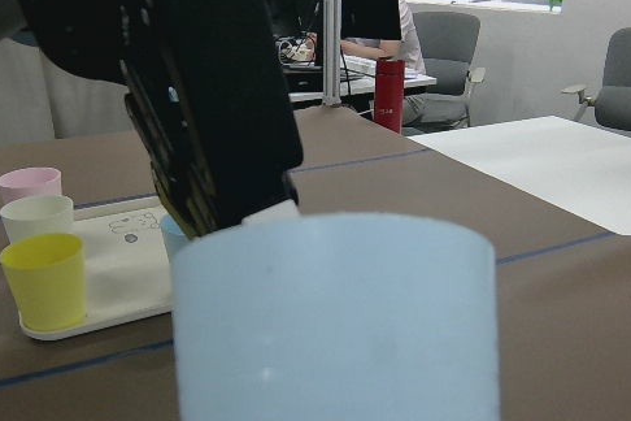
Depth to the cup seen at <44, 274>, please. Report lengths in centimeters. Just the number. 55.5
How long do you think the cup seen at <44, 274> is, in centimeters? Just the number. 9.6
